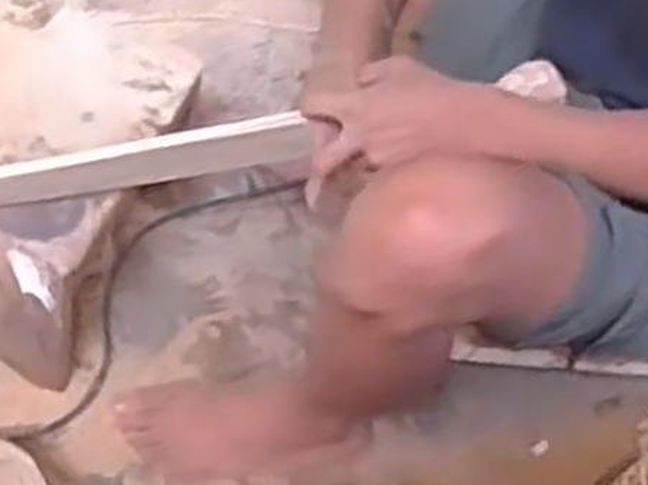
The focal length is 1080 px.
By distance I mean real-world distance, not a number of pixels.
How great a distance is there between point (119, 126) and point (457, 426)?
0.477 m

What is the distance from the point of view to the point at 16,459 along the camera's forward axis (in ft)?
3.036

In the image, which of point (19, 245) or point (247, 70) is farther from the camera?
point (247, 70)

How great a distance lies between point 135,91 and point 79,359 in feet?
0.972

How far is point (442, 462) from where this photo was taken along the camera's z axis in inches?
45.31

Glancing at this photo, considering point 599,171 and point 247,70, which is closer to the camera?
point 599,171

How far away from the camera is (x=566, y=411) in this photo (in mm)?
1233

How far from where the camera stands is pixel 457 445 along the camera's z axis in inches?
46.03

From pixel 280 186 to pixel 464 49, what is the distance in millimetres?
346

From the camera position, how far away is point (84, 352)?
1142mm

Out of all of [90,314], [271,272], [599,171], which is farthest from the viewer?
[271,272]

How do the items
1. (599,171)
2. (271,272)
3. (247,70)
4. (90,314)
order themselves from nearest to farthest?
(599,171) < (90,314) < (271,272) < (247,70)

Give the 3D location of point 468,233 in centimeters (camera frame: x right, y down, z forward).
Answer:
(8.8, -0.5, 68.8)

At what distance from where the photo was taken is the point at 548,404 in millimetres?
1231

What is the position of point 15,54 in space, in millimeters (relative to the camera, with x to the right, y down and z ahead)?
(-338, -207, 1159)

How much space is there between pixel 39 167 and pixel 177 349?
10.91 inches

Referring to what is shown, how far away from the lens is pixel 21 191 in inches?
38.83

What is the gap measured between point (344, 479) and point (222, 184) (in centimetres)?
44.2

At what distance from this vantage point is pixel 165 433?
3.527 ft

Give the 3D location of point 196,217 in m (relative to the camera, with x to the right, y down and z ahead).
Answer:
(-0.159, -0.031, 1.342)

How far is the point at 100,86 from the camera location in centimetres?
115.7

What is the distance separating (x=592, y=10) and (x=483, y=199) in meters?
0.366

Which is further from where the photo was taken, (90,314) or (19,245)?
(90,314)
